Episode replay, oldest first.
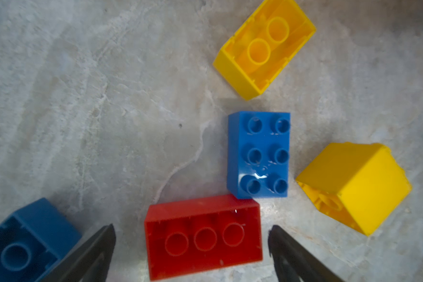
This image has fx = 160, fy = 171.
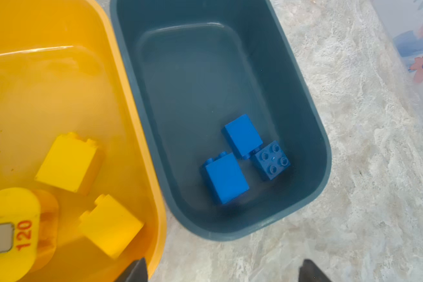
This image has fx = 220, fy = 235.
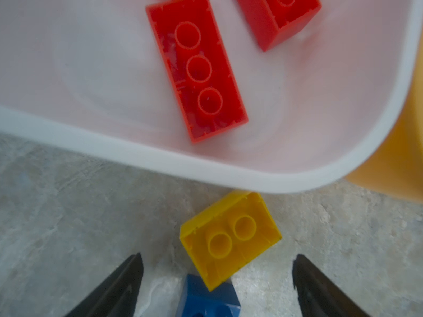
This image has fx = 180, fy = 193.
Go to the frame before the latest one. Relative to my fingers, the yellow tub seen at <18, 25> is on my left.
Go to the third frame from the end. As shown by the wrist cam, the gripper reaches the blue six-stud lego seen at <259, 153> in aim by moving up.
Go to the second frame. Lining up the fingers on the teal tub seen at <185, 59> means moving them 4 centimeters to the left and 6 centimeters up.
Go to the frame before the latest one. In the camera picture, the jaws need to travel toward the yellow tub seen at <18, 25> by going up.
